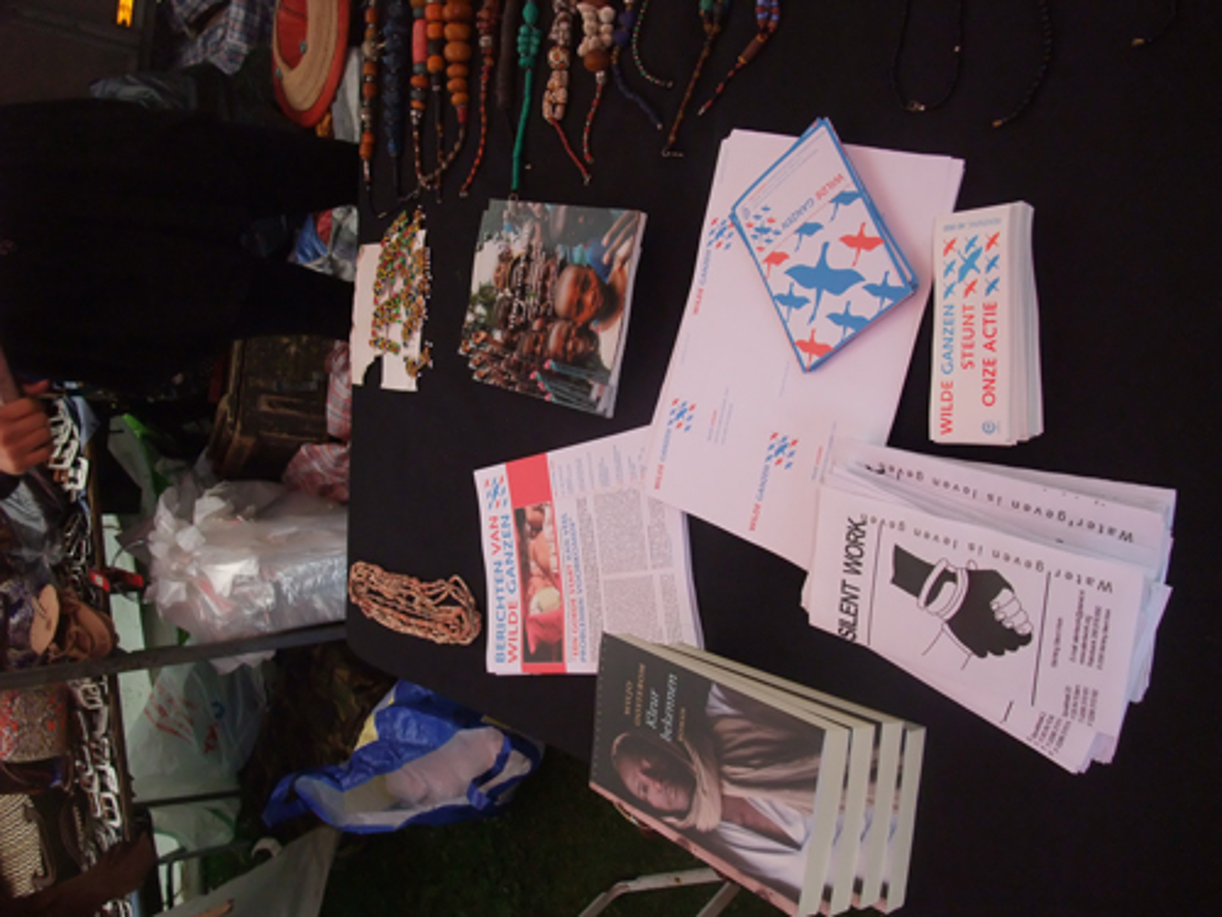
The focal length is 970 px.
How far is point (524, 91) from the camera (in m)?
0.784
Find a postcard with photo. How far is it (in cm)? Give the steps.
Location: (553, 299)
Endpoints: (543, 397), (563, 204)
Apparent size = √((563 − 543)² + (397 − 204)²) = 194 px
True size ≈ 14.8 cm
Depth = focal length × true size / apparent size = 970 × 14.8 / 194 = 74.0 cm
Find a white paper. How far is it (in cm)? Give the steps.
Location: (753, 372)
Endpoints: (714, 524), (871, 152)
Apparent size = √((871 − 714)² + (524 − 152)²) = 404 px
True size ≈ 26.6 cm
Depth = focal length × true size / apparent size = 970 × 26.6 / 404 = 63.9 cm
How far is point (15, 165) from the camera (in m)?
0.857
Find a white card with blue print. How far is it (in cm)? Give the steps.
Location: (822, 248)
Endpoints: (795, 145), (846, 343)
Apparent size = √((846 − 795)² + (343 − 145)²) = 204 px
True size ≈ 12.6 cm
Depth = focal length × true size / apparent size = 970 × 12.6 / 204 = 59.9 cm
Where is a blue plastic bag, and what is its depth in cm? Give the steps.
Location: (414, 769)
Endpoints: (267, 805), (538, 744)
Apparent size = √((538 − 267)² + (805 − 744)²) = 278 px
True size ≈ 34.7 cm
Depth = focal length × true size / apparent size = 970 × 34.7 / 278 = 121.1 cm
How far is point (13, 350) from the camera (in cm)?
89.6
